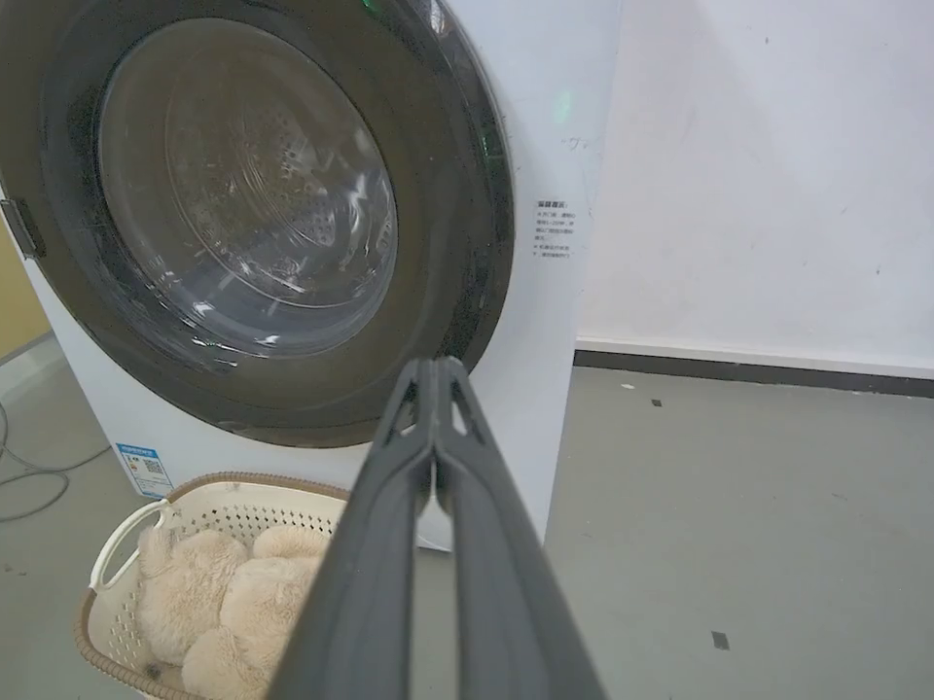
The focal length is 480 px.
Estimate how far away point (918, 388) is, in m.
0.88
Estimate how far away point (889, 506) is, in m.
0.69
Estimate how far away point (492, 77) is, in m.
0.34
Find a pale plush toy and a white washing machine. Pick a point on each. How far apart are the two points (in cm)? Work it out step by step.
Pale plush toy: at (191, 565), depth ≈ 52.0 cm
White washing machine: at (291, 171), depth ≈ 45.1 cm
Offset across the image ≈ 42.6 cm
Depth offset = 52.0 - 45.1 = 6.9 cm
Total distance = √(offset across the image² + depth offset²) = √(42.6² + 6.9²) = 43.2 cm
